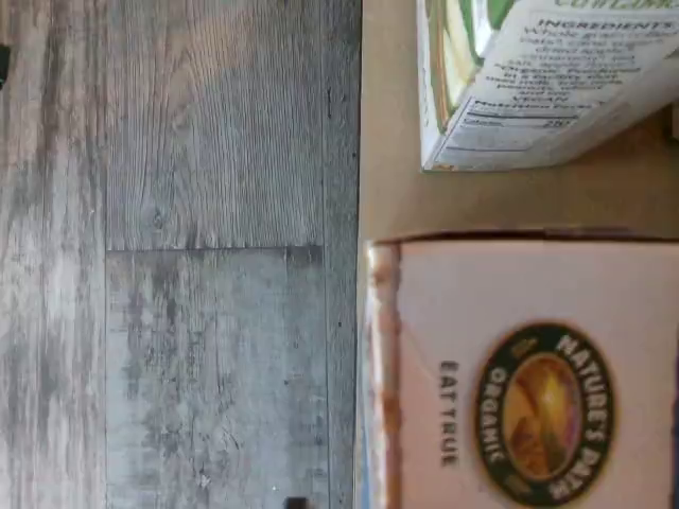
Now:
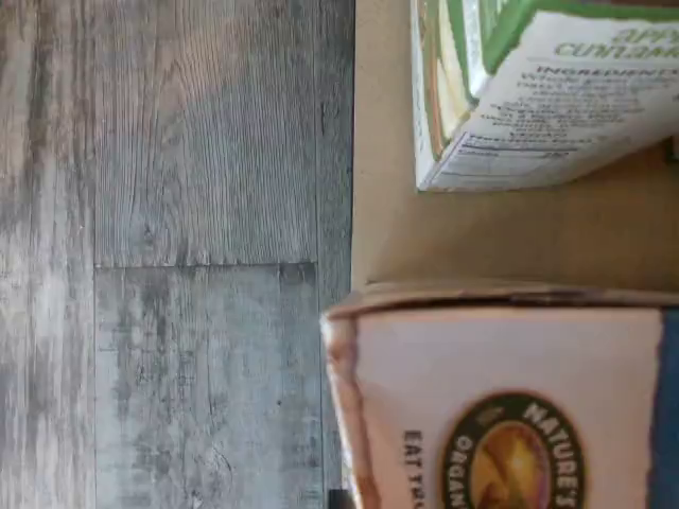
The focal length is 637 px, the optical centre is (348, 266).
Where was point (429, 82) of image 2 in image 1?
[435, 55]
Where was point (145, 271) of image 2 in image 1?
[156, 254]
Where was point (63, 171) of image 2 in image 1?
[75, 155]
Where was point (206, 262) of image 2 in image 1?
[215, 245]
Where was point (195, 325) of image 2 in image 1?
[204, 306]
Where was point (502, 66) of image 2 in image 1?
[506, 20]
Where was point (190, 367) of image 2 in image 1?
[199, 348]
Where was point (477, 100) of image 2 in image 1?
[483, 59]
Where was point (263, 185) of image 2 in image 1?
[271, 169]
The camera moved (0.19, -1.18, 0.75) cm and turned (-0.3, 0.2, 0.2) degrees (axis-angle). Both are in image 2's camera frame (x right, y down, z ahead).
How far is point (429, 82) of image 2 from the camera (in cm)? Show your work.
Same point in image 1: (435, 55)
Lens distortion: small
Without the rotation = (435, 55) rotated by (0.3, -0.2, -0.2) degrees = (432, 51)
Disparity in y = 51 - 82 = -31 px
Pixels from centre = 51 - 266 = -215 px
Depth = (focal length * move down - pixels from centre * move ahead) / disparity = (637 * (-1.18) - (-215) * 0.75) / (-31) = (-751.66 - (-161.25)) / (-31) = -590.41 / (-31) = 19.0 cm
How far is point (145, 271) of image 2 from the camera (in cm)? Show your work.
Same point in image 1: (156, 254)
Lens distortion: small
Without the rotation = (156, 254) rotated by (0.3, -0.2, -0.2) degrees = (154, 251)
Disparity in y = 251 - 271 = -20 px
Pixels from centre = 251 - 266 = -15 px
Depth = (focal length * move down - pixels from centre * move ahead) / disparity = (637 * (-1.18) - (-15) * 0.75) / (-20) = (-751.66 - (-11.25)) / (-20) = -740.41 / (-20) = 37.0 cm
